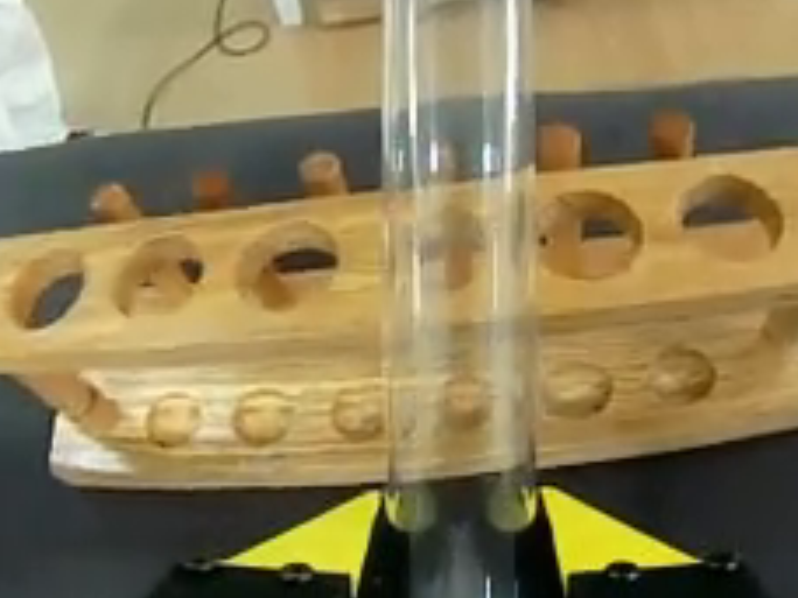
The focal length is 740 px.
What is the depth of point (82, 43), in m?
1.663
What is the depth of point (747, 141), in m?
0.268
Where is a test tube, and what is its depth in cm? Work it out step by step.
Location: (453, 96)
Edges: (390, 400), (533, 400)
Apparent size = 533 − 390 = 143 px
Physical size ≈ 2.0 cm
Depth = focal length × physical size ÷ apparent size = 740 × 2.0 ÷ 143 = 10.3 cm
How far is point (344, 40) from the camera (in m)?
1.537
